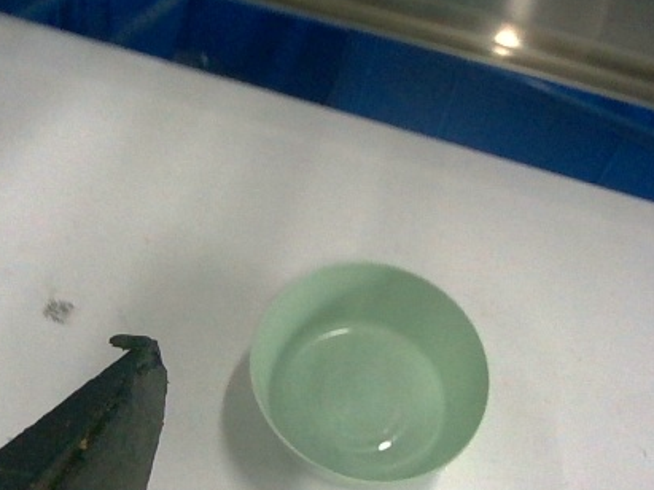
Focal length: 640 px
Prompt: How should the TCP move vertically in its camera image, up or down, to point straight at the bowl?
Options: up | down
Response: down

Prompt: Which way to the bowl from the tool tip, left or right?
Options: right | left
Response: left

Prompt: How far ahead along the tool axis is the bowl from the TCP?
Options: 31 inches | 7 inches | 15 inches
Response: 7 inches

